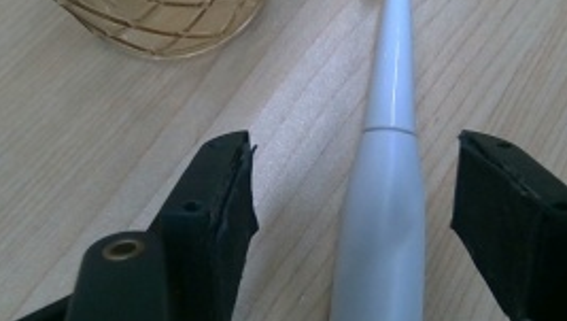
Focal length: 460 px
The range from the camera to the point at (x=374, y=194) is 0.129 m.
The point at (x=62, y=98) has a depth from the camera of 0.154 m.
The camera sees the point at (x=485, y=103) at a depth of 0.147 m.
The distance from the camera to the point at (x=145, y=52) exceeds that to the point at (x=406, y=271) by 0.024 m.
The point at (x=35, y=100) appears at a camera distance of 0.155 m.
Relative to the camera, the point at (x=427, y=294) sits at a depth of 0.138 m.
